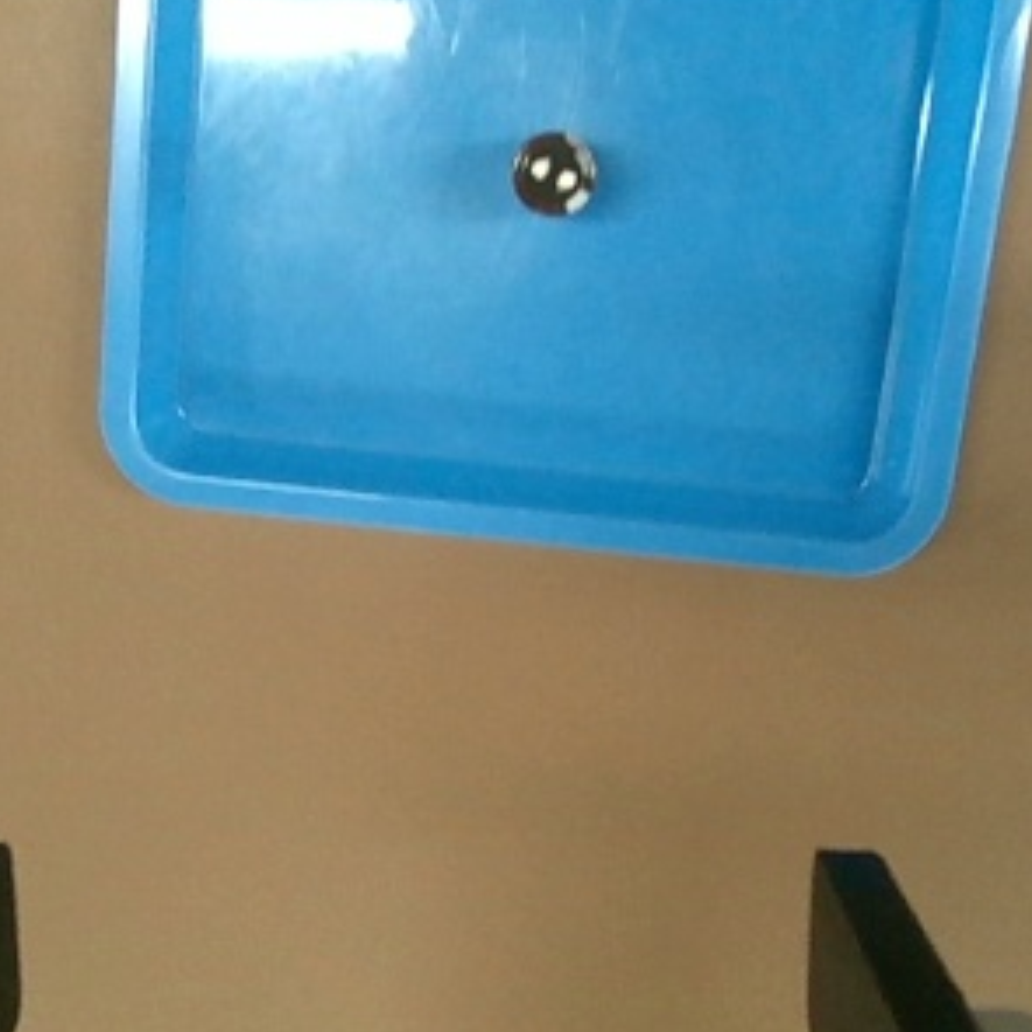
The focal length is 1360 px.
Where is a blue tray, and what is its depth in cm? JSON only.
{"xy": [715, 362], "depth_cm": 55.0}
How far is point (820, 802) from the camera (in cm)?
58.8
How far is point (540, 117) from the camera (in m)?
0.531
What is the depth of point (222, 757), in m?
0.590
